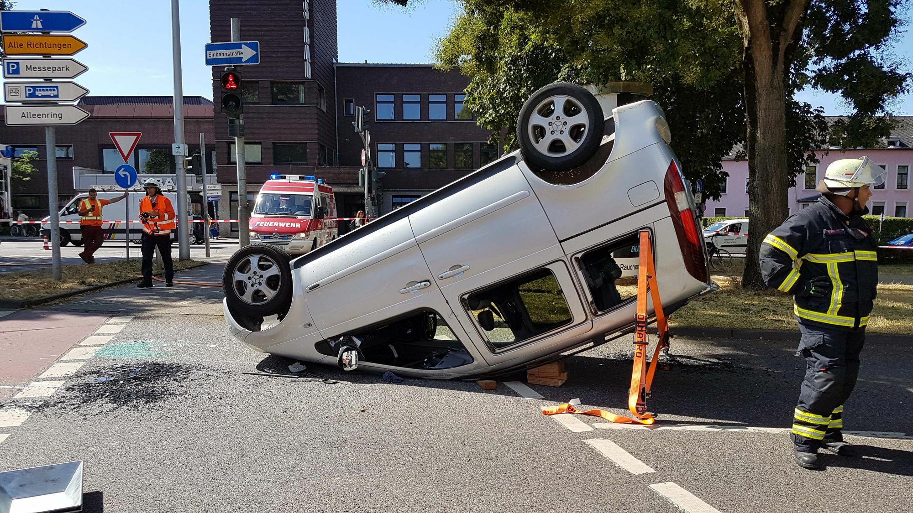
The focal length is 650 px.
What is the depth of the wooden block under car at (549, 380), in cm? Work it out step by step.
Edges: (527, 381), (566, 379)
Actual size ≈ 33.7 cm
Size in the image = √((566 - 527)² + (381 - 379)²) = 39 px
Distance = focal length · actual size / size in the image = 650 · 33.7 / 39 = 561.7 cm
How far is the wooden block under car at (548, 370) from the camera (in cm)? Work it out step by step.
Edges: (527, 375), (564, 366)
Actual size ≈ 31.9 cm
Size in the image = √((564 - 527)² + (375 - 366)²) = 38 px
Distance = focal length · actual size / size in the image = 650 · 31.9 / 38 = 545.7 cm
